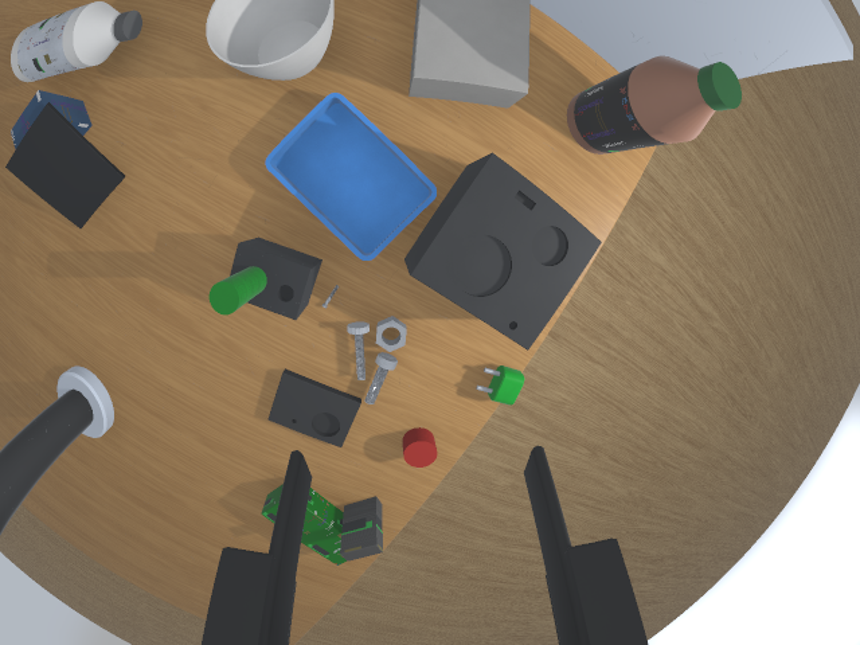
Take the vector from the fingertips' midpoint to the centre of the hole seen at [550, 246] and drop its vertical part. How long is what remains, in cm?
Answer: 11.7
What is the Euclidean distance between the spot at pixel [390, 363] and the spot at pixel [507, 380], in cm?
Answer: 10.8
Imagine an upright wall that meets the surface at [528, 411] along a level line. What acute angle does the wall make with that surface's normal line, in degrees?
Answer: 0
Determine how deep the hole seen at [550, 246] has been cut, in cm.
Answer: 0.4
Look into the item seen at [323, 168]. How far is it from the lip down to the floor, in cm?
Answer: 1.7
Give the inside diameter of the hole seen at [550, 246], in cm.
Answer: 2.9
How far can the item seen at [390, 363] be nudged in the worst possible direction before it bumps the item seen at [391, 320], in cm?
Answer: 0.6
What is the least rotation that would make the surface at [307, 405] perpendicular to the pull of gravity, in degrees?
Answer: 0
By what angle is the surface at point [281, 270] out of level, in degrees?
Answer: 0
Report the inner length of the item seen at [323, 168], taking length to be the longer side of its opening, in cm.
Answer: 11.4
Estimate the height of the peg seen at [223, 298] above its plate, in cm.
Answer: 5.8
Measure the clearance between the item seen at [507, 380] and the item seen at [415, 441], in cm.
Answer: 6.7
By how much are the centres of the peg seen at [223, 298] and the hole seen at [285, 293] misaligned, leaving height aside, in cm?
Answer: 2.7
